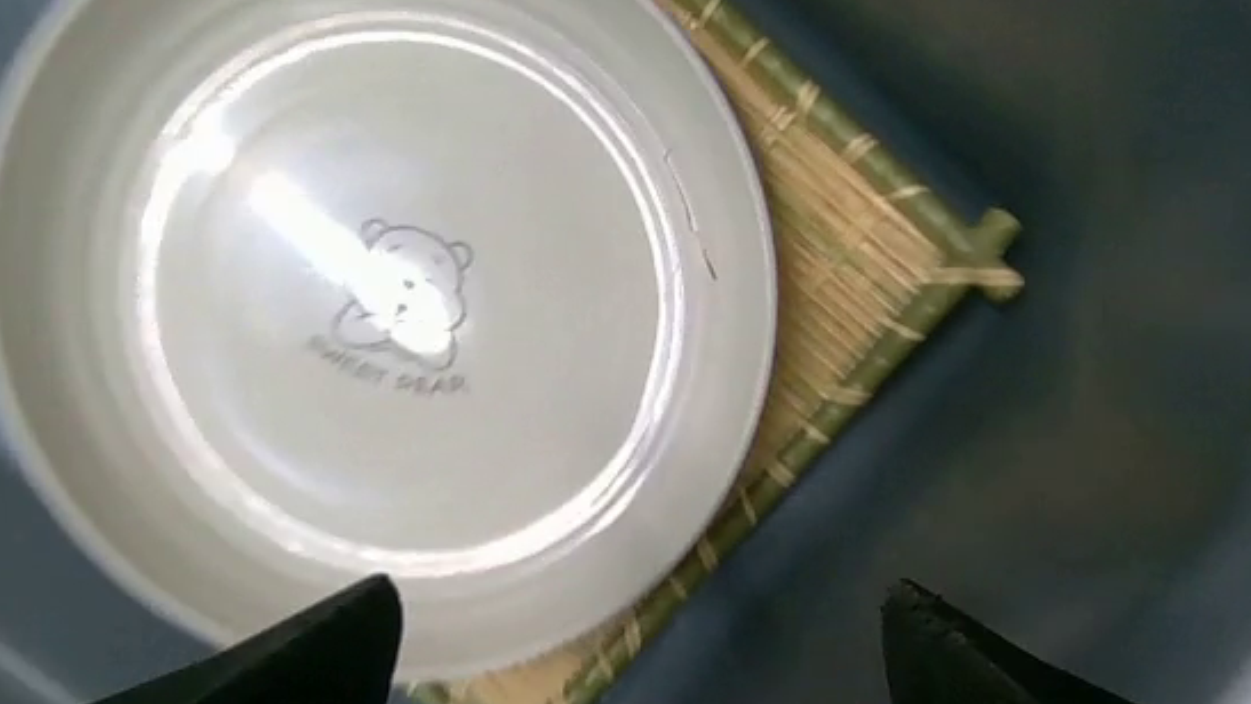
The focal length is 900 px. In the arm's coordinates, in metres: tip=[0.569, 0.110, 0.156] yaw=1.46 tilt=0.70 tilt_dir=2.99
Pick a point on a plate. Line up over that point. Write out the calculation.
Plate: at (371, 268)
Spot straight below the gripper: (644, 486)
Error right in the image ≈ -0.075 m
Error up in the image ≈ 0.060 m
Image right, in the arm's axes = (cos(yaw), sin(yaw)) = (cos(1.46), sin(1.46)) = (0.111, 0.994)
Image up, in the arm's axes = (-sin(yaw), cos(yaw)) = (-0.994, 0.111)
Move = error right · image right + error up · image up = -0.075 · (0.111, 0.994) + 0.060 · (-0.994, 0.111) = (-0.068, -0.068) m
Goal = tip + move = (0.569, 0.110) + (-0.068, -0.068) = (0.501, 0.042) m
Length of the move = √((-0.068)² + (-0.068)²) = 0.096 m
Already lined up (within 0.02 m)? 0.096 ≥ 0.02, so no
